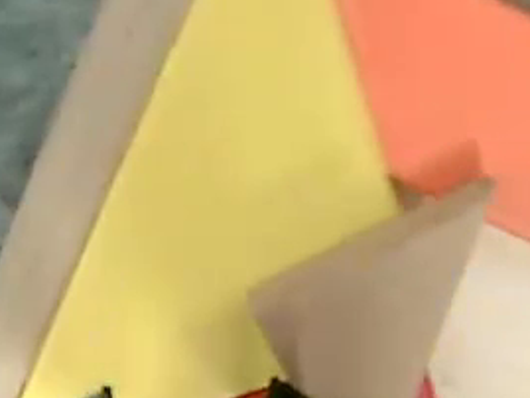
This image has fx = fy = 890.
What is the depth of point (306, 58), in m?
0.101
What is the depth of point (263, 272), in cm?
11.2
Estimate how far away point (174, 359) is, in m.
0.116
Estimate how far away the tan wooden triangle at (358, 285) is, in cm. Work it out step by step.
Real span ≈ 1.9 cm
Endpoints: (297, 262), (446, 320)
Apparent span = √((446 − 297)² + (320 − 262)²) = 160 px
Depth = focal length × real span ÷ apparent span = 890 × 1.9 ÷ 160 = 10.6 cm
